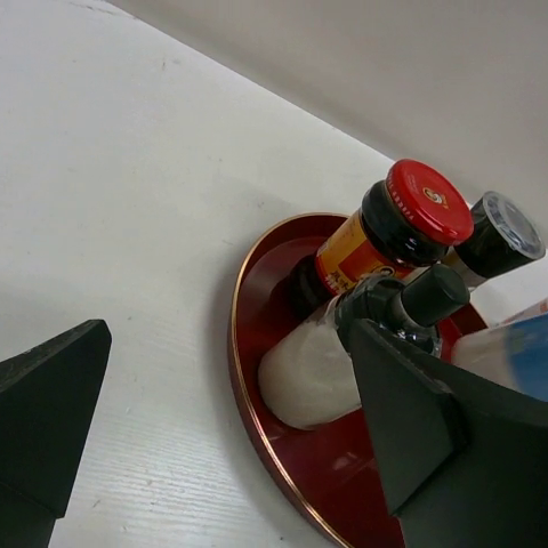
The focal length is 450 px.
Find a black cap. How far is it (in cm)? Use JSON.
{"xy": [436, 293], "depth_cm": 21.2}
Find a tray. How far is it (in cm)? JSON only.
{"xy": [322, 468], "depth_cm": 29.5}
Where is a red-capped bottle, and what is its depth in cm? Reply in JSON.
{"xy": [413, 214], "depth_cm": 26.3}
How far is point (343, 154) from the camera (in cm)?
54.6
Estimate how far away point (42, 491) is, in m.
0.103
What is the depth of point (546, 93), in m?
0.537
